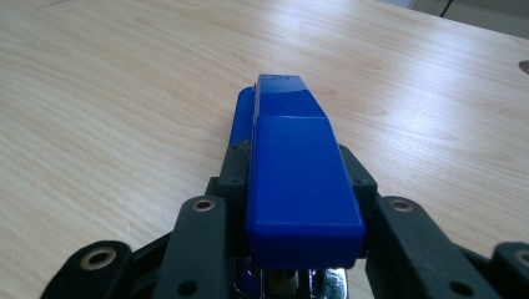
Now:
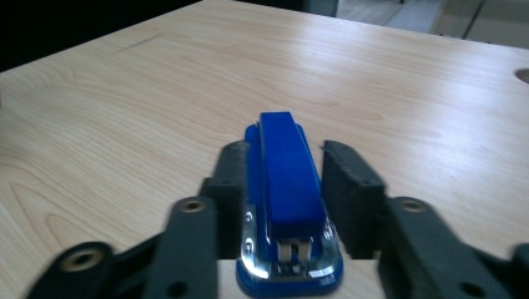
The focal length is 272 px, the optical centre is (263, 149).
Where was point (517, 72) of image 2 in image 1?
[520, 64]
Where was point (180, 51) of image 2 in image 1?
[134, 12]
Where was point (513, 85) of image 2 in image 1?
[519, 78]
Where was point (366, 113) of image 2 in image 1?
[367, 106]
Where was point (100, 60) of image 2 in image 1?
[20, 14]
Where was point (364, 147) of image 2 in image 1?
[370, 151]
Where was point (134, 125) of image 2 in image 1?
[64, 111]
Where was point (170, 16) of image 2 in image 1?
out of view
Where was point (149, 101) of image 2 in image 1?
[88, 77]
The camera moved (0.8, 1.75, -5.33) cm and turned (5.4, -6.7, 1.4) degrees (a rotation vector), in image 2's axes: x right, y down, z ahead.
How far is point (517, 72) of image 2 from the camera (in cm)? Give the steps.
Same point in image 1: (520, 64)
Lens distortion: small
With the camera's turn undone = (520, 64) rotated by (-5.4, 6.7, -1.4) degrees = (577, 75)
Parallax in x = 577 - 517 = 60 px
Pixels from centre = 577 - 263 = 314 px
Depth = (focal length * move right - pixels from centre * move ahead) / parallax = (272 * 0.8 - 314 * (-5.33)) / 60 = (217.6 - (-1673.62)) / 60 = 1891.22 / 60 = 31.5 cm
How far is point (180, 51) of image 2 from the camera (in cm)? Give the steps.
Same point in image 1: (134, 12)
Lens distortion: small
With the camera's turn undone = (134, 12) rotated by (-5.4, 6.7, -1.4) degrees = (173, 51)
Parallax in x = 173 - 180 = -7 px, too small to triangulate
Estimated depth ~ 36.9 cm
